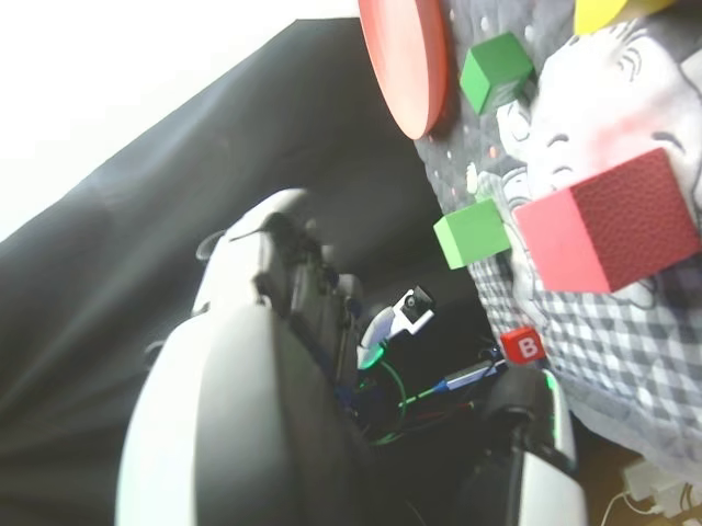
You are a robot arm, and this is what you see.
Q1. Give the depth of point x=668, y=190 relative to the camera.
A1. about 5.6 in

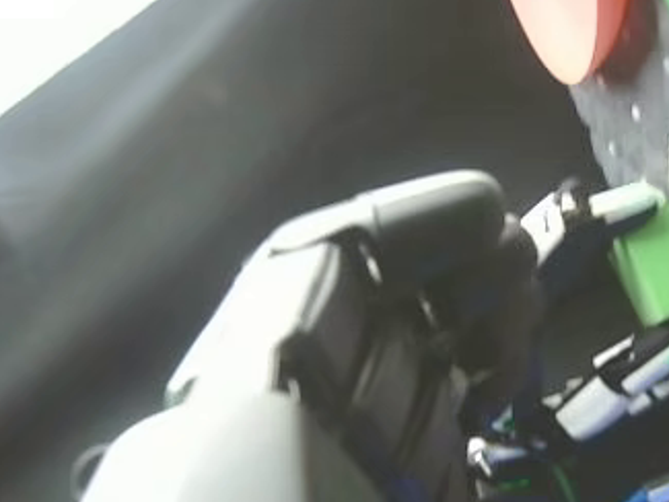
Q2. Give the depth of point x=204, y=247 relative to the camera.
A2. about 24.5 in

